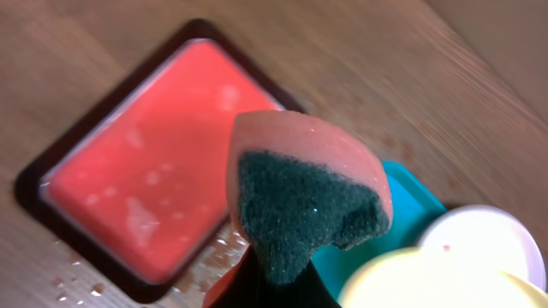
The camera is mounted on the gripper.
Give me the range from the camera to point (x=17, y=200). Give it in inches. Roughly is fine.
About 11 inches.

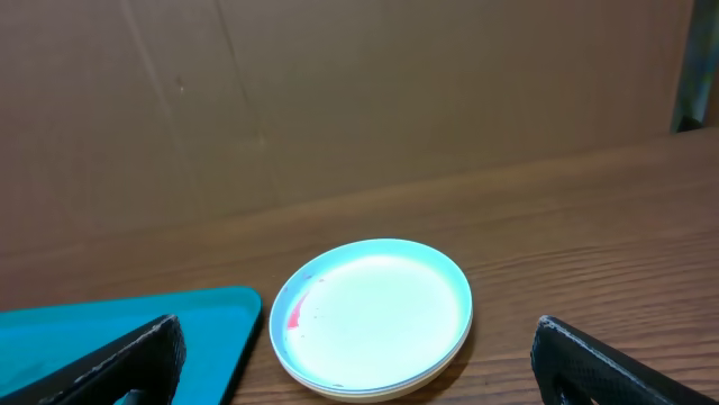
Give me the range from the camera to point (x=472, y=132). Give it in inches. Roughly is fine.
About 23 inches.

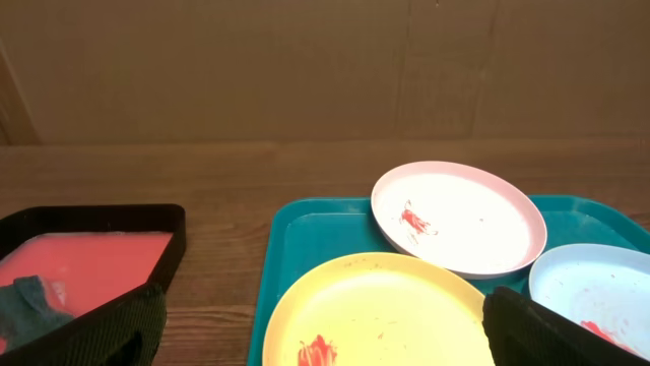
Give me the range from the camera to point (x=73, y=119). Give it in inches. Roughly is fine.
About 24 inches.

